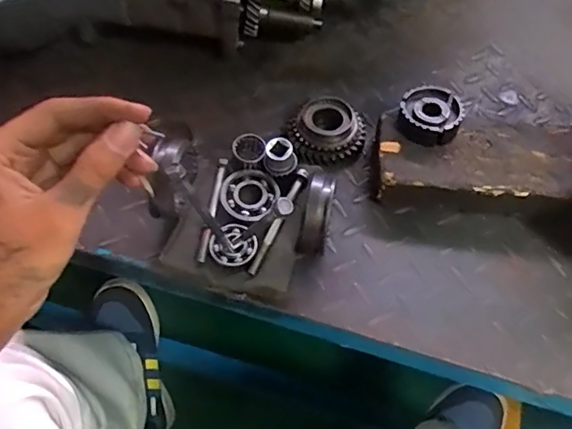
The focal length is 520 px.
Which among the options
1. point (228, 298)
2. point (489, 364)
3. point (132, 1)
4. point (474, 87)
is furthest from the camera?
point (474, 87)

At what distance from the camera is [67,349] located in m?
0.567

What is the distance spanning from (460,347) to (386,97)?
0.965 ft

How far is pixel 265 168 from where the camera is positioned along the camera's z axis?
1.540 feet

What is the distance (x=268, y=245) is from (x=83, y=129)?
18.5 centimetres

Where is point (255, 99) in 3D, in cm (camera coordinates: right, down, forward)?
(-3.3, -12.6, 57.0)

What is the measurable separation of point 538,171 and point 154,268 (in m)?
0.355

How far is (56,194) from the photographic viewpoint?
0.287 meters

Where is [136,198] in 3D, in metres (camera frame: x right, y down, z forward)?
(-0.140, -0.015, 0.495)

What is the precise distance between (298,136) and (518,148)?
21.3 cm

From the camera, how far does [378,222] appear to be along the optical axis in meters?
0.487

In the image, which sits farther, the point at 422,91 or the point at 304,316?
the point at 422,91

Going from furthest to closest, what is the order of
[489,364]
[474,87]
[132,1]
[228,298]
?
[474,87], [132,1], [228,298], [489,364]

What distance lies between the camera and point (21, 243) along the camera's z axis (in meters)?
0.280

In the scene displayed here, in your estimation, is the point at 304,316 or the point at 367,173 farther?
the point at 367,173

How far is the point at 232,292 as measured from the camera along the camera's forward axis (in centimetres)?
44.1

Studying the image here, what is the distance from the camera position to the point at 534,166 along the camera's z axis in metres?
0.460

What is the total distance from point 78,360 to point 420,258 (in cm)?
39.0

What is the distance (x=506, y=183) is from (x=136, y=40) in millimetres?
412

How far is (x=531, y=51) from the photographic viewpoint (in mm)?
631

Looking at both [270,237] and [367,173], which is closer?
[270,237]

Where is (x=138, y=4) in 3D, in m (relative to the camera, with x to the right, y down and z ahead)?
(-0.148, -0.211, 0.527)

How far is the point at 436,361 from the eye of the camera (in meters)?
0.413
